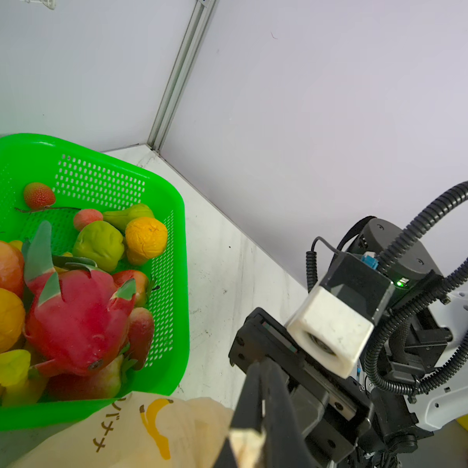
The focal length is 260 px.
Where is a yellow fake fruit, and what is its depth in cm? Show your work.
Position in the image: (146, 234)
Edges: (144, 217), (148, 259)
Size in the image = √((148 − 144)² + (259 − 217)²) = 42 px
Actual size ≈ 6.4 cm
Depth = focal length × actual size ÷ size in the image = 260 × 6.4 ÷ 42 = 39.6 cm
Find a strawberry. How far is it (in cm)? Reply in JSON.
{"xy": [39, 197], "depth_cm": 41.4}
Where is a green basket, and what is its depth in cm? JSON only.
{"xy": [91, 181], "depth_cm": 46.2}
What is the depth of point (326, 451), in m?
0.183
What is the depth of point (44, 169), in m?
0.422
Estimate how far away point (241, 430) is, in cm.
6.5
